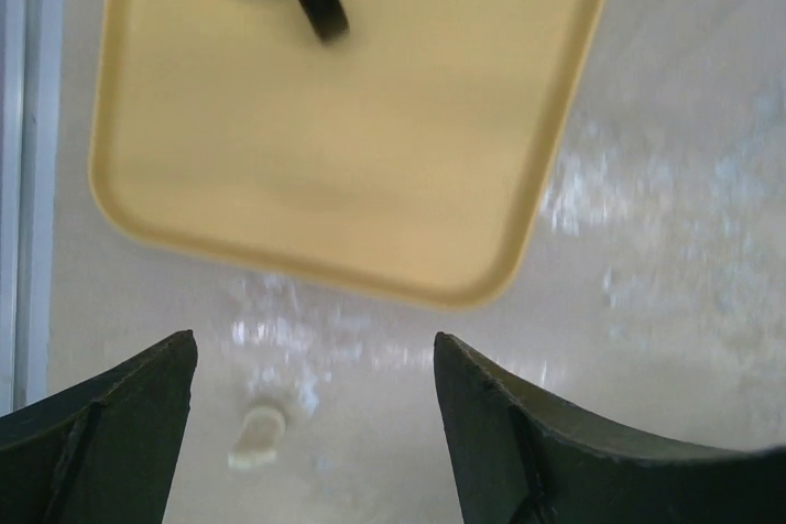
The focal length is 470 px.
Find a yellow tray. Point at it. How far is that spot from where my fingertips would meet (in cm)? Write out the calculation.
Where the fingertips would meet: pixel (314, 341), depth: about 14.8 cm
Yellow tray: pixel (337, 161), depth: about 23.8 cm
Forward = object depth - fingertip depth = 23.8 - 14.8 = 9.0 cm
Right of the fingertips: about 0.7 cm
Down from the fingertips: about -7.6 cm
Total distance = sqrt(forward^2 + right^2 + down^2) = sqrt(9.0^2 + 0.7^2 + (-7.6)^2) = 11.8 cm
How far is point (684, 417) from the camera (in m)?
0.266
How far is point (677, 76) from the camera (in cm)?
22.4
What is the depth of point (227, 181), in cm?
24.2
